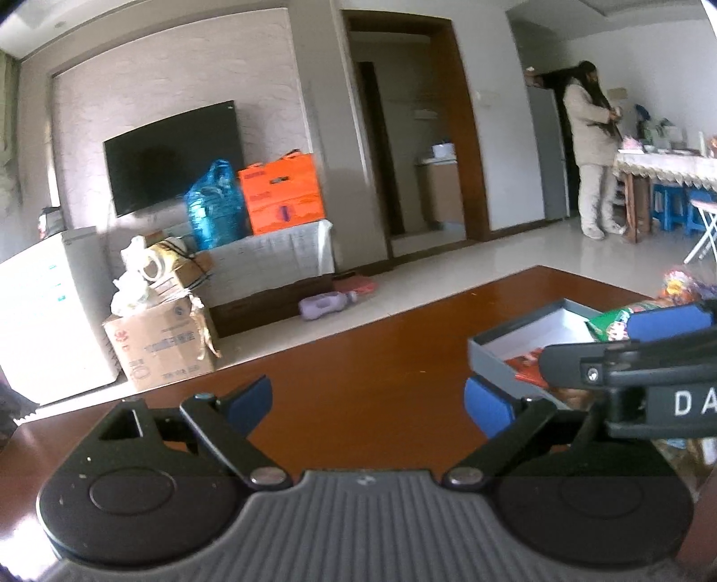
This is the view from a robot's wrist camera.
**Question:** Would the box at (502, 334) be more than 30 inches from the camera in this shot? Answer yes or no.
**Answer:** No.

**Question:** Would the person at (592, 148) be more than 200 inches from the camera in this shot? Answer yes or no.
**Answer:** No.

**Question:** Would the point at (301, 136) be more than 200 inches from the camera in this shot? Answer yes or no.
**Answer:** No.

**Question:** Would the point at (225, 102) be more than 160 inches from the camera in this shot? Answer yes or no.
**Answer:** No.

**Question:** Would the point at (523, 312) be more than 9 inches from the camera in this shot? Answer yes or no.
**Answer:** Yes.

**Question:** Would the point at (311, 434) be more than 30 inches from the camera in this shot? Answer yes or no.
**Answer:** No.

